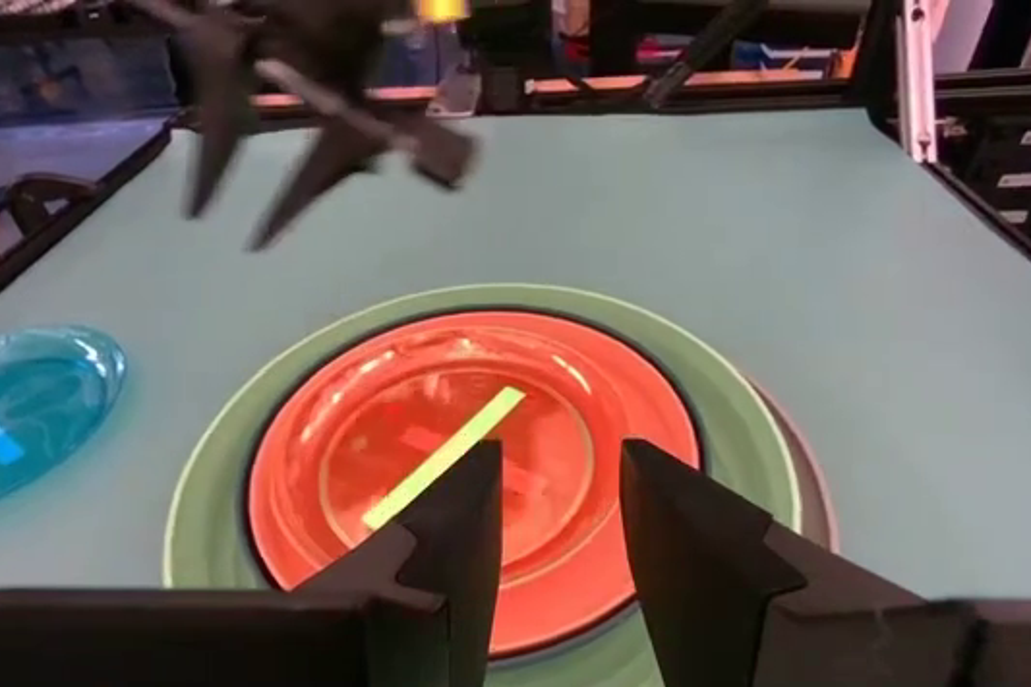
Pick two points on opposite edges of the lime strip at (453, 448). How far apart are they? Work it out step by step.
Actual span ≈ 9.6 cm
Opposite edges: (368, 527), (517, 391)
Span in pixels = √((517 − 368)² + (527 − 391)²) = 202 px
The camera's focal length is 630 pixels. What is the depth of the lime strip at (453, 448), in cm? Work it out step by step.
Distance = focal length × actual span ÷ span in pixels = 630 × 9.6 ÷ 202 = 29.9 cm
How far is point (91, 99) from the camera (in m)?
3.140
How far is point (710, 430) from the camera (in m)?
0.290
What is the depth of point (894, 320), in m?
0.377
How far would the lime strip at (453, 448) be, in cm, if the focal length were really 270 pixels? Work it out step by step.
Distance = focal length × actual span ÷ span in pixels = 270 × 9.6 ÷ 202 = 12.8 cm
